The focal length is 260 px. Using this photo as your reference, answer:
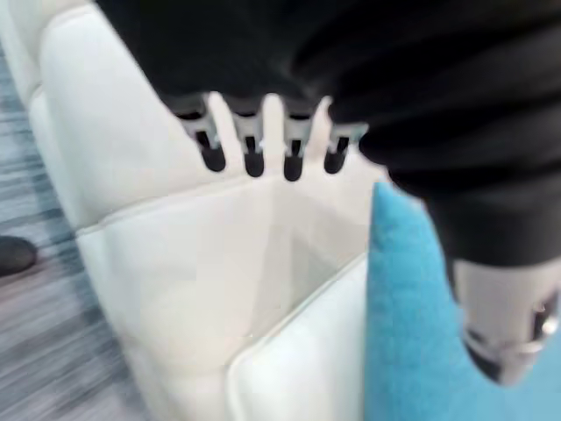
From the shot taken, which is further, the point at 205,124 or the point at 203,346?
the point at 203,346

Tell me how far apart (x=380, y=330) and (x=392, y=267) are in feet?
0.178

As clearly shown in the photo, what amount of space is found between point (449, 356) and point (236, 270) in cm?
19.8

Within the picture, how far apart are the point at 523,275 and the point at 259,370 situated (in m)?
0.246

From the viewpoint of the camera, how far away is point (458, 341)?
21.2 cm

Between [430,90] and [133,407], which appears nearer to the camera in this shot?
[430,90]

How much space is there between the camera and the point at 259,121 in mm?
131

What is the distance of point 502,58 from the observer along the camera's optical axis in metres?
0.040

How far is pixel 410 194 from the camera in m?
0.070

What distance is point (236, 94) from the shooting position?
81mm

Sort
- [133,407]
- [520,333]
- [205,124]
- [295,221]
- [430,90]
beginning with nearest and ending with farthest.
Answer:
[430,90] → [520,333] → [205,124] → [295,221] → [133,407]

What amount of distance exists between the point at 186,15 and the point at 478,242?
0.083 meters

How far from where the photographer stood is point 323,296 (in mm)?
322

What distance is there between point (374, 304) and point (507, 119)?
0.216m

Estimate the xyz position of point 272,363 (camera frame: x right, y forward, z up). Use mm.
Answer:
(-15, 256, -140)

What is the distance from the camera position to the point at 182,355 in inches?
10.18

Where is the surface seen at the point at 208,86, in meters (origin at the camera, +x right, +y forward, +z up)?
(-0.024, 0.078, 0.039)

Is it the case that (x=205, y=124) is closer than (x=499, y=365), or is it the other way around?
(x=499, y=365)

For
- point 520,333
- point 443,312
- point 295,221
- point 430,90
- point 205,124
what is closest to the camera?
point 430,90

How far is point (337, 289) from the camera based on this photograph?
0.329m

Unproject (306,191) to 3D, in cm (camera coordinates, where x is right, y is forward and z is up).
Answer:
(2.3, 32.7, 3.3)

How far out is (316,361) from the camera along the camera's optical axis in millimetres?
253

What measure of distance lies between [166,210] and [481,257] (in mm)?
227
